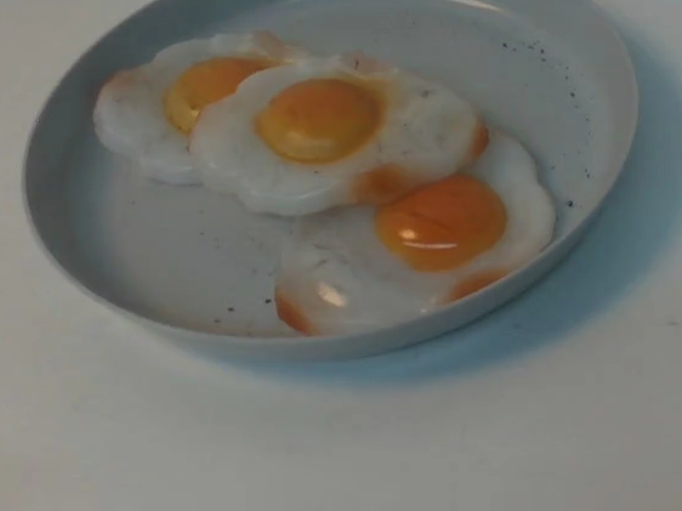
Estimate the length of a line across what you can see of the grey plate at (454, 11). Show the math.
Actual size ~ 18.1 cm
Edge pixels: (26, 173), (633, 130)
Apparent size = sqrt((633 - 26)**2 + (173 - 130)**2) = 609 px
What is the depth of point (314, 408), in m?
0.280
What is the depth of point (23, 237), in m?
0.335
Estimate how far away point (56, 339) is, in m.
0.305
